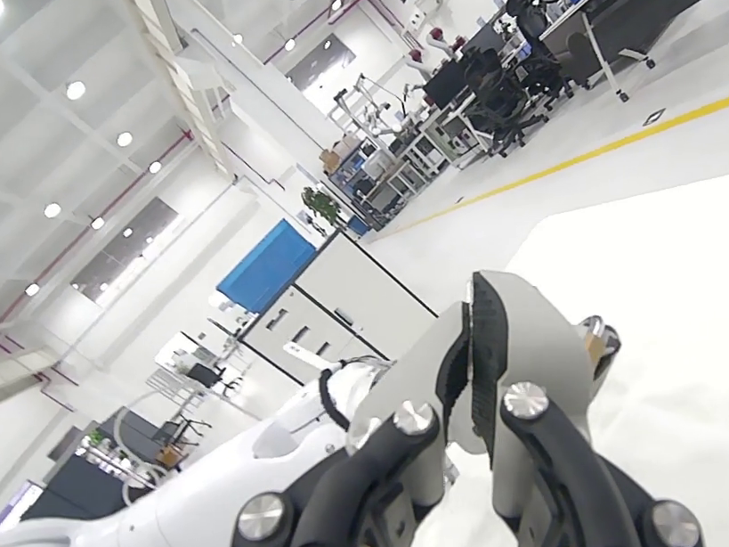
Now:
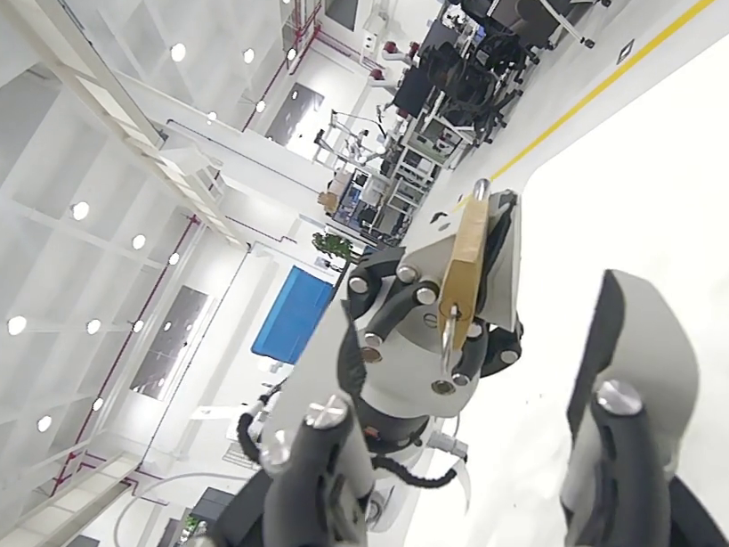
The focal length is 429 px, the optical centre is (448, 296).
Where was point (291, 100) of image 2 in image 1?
[322, 49]
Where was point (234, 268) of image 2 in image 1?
[214, 195]
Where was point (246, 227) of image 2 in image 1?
[238, 158]
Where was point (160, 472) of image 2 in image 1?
[76, 377]
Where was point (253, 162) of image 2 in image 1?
[265, 97]
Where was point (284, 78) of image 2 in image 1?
[321, 26]
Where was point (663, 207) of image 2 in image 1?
[659, 300]
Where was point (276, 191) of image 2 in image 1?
[280, 135]
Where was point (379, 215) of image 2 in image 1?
[376, 189]
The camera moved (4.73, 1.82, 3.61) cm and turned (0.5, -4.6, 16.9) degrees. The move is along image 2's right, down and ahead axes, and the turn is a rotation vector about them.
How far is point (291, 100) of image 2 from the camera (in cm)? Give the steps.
In image 1: (322, 49)
Lens distortion: small
Corrected for the turn = (322, 49) rotated by (-0.5, 4.6, -16.9) degrees = (295, 101)
Disparity in x = 295 - 291 = 4 px, too small to triangulate
Depth by eye ≈ 606.1 cm
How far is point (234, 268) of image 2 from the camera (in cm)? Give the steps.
In image 1: (214, 195)
Lens distortion: too large to triangulate
Depth by eye ≈ 618.7 cm
